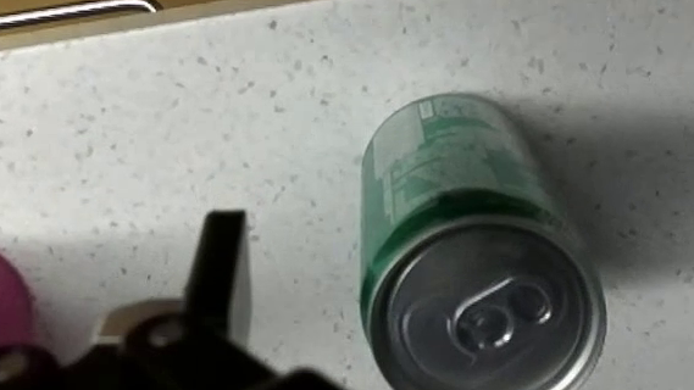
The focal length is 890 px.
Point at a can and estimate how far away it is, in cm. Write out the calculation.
Pixel: (484, 306)
Edge pixels: (361, 310), (567, 216)
Apparent size = sqrt((567 - 361)**2 + (310 - 216)**2) = 226 px
Physical size ~ 5.2 cm
Depth = focal length * physical size / apparent size = 890 * 5.2 / 226 = 20.5 cm
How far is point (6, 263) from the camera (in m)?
0.312
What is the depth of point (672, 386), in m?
0.323
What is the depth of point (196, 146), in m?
0.300
